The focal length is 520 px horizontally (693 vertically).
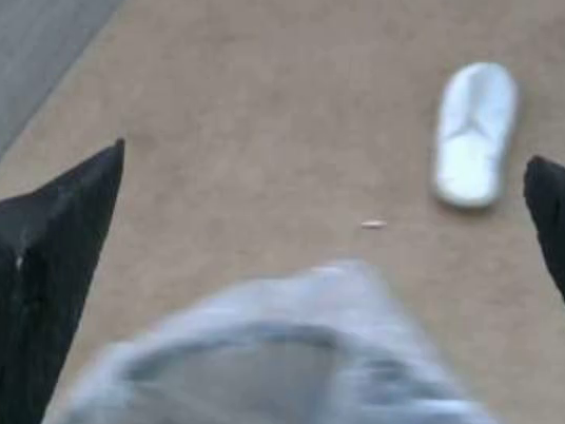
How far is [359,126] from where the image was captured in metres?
0.762

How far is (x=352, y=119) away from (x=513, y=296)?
1.040ft

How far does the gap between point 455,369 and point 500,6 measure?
62.5 centimetres

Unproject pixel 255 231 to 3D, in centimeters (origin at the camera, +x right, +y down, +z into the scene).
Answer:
(-3.2, 1.8, 65.6)

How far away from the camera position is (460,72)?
77.0 cm

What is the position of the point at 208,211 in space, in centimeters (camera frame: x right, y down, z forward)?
(-9.7, -0.1, 69.0)

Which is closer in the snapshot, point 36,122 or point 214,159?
point 214,159

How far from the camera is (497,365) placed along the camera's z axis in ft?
1.656

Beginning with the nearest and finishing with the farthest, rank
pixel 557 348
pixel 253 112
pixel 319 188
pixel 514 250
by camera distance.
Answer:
pixel 557 348
pixel 514 250
pixel 319 188
pixel 253 112

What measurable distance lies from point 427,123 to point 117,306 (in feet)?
1.521

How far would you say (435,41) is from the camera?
883 mm

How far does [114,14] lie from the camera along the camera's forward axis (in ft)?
3.628

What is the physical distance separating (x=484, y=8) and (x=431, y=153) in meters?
0.357

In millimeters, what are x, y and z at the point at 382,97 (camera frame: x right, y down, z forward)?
(158, -135, 801)

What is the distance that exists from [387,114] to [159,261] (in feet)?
1.216

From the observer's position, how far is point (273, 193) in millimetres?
697

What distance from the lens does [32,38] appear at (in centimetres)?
109.8

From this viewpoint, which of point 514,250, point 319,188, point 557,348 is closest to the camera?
point 557,348

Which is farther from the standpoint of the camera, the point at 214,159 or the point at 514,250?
the point at 214,159

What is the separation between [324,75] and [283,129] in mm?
131

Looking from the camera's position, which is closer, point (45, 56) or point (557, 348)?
point (557, 348)

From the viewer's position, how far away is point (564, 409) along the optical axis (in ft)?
1.544

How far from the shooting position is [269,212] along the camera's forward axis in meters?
0.675
